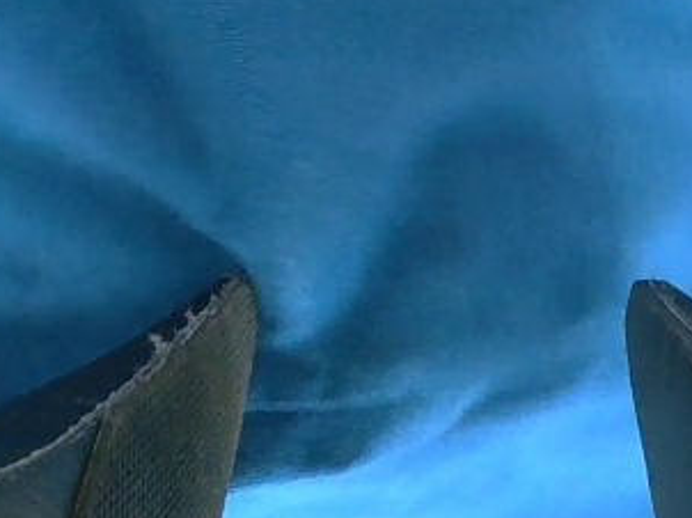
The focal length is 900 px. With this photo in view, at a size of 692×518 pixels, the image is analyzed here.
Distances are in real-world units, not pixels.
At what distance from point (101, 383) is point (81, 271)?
0.04 m

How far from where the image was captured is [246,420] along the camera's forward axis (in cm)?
16.1

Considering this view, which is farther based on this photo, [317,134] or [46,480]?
[317,134]

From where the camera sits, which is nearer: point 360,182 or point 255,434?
point 360,182

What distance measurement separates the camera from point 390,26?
0.407 ft

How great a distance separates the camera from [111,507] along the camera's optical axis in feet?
0.30

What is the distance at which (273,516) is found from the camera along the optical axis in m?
0.18

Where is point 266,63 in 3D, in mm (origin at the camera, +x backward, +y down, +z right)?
(-124, -27, -11)

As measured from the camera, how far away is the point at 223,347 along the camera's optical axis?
13.1 centimetres

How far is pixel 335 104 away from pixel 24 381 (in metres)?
0.07

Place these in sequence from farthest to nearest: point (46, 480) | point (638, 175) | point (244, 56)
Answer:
1. point (638, 175)
2. point (244, 56)
3. point (46, 480)

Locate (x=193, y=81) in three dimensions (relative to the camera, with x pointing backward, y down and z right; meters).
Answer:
(-0.124, -0.024, -0.020)

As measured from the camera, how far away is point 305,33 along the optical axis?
123 millimetres

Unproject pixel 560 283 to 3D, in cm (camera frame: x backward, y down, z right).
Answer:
(-15.6, 0.4, 3.8)

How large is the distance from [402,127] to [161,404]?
2.12 inches

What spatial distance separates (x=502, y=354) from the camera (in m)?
0.16

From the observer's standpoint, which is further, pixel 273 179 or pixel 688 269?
pixel 688 269

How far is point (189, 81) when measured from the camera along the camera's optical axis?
0.12 m

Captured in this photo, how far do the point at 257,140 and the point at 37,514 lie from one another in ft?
0.22

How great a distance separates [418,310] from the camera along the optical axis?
0.503 ft

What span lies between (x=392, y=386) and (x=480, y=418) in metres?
0.02

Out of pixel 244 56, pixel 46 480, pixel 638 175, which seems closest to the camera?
pixel 46 480

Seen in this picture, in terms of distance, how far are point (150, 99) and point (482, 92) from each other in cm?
4.7
